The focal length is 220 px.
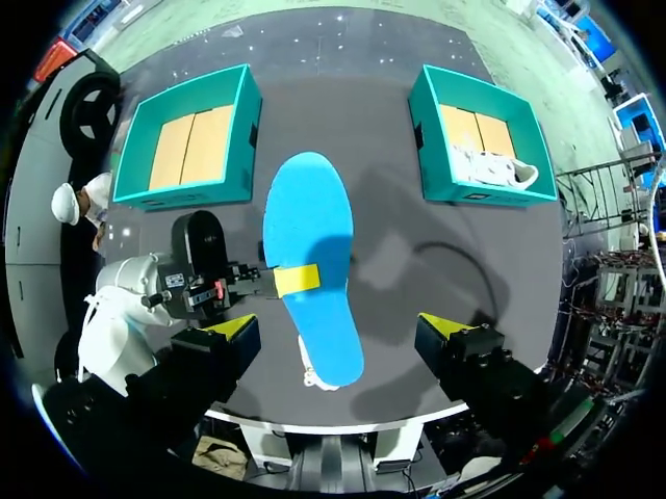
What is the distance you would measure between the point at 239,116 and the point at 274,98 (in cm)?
18.5

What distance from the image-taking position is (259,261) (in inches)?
18.43

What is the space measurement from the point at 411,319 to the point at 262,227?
0.400m

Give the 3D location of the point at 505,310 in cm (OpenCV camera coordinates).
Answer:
(48.0, 20.3, 47.5)

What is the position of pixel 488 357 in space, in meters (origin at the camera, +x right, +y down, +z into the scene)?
(0.060, 0.047, 0.063)

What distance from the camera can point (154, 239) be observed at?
464 millimetres

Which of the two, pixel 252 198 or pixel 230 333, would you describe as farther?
pixel 252 198

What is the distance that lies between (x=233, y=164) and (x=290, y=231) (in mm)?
259

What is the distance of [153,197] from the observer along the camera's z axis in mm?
355

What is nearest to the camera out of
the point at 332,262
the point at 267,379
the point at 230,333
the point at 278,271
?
the point at 230,333

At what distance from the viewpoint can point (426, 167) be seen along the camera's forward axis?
1.474ft

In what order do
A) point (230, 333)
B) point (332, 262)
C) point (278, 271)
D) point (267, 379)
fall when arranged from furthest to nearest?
point (267, 379) → point (332, 262) → point (278, 271) → point (230, 333)

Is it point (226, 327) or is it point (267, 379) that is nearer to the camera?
point (226, 327)

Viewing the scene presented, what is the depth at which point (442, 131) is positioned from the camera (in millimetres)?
346

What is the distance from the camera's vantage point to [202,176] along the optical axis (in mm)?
469

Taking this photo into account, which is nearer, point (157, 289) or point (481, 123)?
point (157, 289)

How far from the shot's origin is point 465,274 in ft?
1.561

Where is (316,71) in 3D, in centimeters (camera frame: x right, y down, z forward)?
(-6.0, -48.0, 49.3)

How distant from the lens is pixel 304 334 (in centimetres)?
20.9

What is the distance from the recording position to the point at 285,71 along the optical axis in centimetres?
49.3

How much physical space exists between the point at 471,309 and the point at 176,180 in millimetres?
855

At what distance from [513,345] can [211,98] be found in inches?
45.13

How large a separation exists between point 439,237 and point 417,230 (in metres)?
0.059
